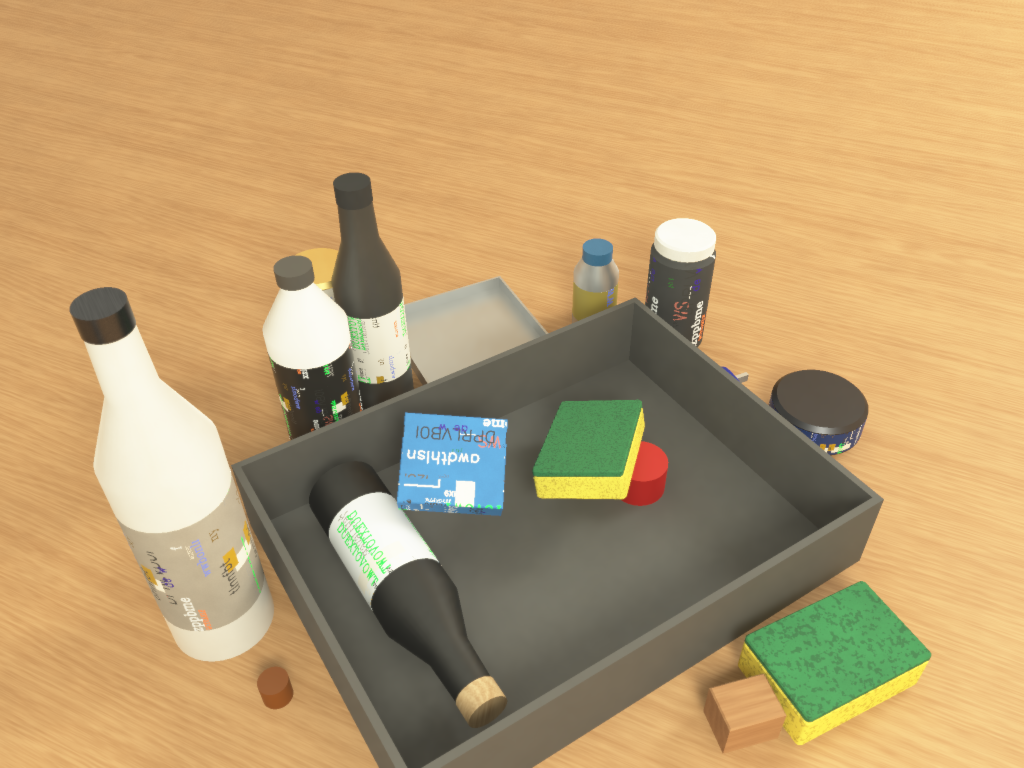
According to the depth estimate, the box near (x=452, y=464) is 27 inches from the camera.
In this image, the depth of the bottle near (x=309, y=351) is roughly 29 inches.
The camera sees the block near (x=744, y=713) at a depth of 24 inches.
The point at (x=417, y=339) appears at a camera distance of 37 inches.
